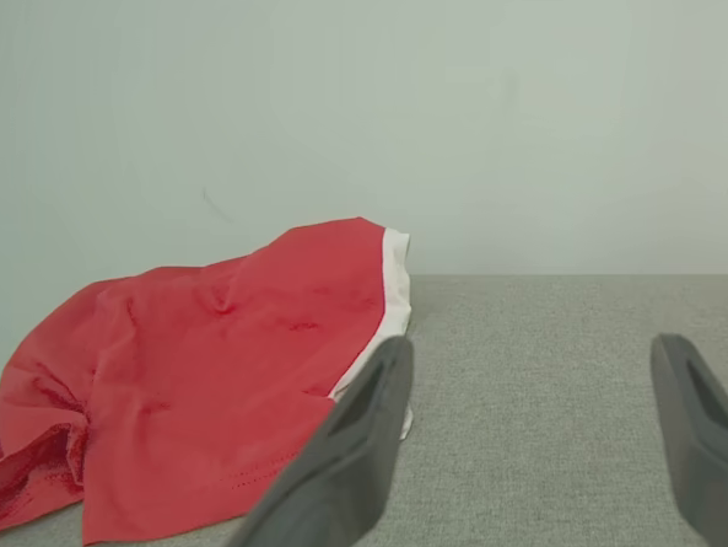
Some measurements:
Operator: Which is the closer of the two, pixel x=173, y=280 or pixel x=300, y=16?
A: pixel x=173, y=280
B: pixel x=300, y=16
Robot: A
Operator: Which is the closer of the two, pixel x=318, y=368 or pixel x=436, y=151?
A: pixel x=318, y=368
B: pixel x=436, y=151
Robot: A
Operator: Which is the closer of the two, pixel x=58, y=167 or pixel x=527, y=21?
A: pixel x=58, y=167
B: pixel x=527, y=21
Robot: B
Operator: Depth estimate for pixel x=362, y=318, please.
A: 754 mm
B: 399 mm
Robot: B
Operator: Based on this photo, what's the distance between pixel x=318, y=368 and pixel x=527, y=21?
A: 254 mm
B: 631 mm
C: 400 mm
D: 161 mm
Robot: C
